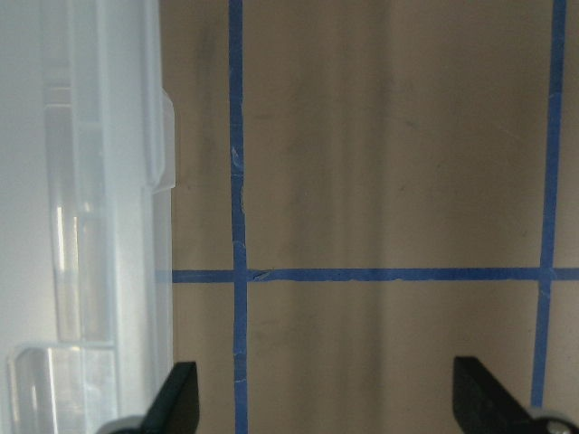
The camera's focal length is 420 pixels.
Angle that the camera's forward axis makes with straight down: 6 deg
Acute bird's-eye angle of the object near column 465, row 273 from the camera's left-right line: 0 deg
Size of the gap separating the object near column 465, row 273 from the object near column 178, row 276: 12 mm
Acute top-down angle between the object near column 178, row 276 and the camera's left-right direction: 0 deg
